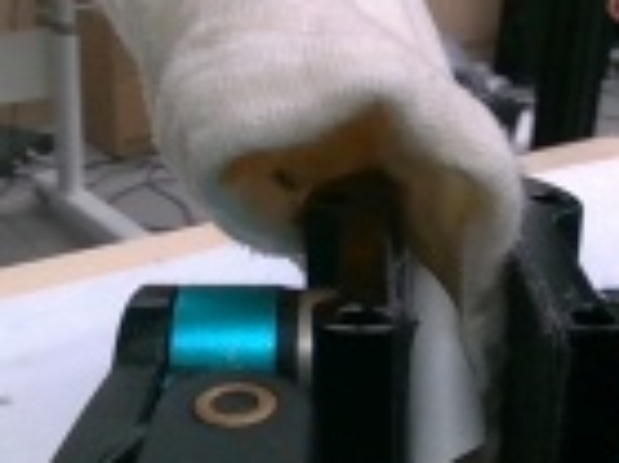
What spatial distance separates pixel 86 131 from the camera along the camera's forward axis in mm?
2645

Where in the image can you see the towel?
(287, 51)

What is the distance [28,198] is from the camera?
92.45 inches

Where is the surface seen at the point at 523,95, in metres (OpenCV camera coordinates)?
(0.619, -0.393, 2.766)

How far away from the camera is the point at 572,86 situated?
172.1cm

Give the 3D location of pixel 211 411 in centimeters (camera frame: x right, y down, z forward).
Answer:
(-0.7, 1.3, 7.1)

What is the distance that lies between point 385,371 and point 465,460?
0.014 metres

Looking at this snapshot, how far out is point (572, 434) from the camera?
0.077 m

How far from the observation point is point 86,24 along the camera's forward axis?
250.0cm

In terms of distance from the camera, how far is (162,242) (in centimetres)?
59.1

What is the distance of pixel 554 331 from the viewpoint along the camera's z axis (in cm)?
7.8

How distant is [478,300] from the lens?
9.3cm
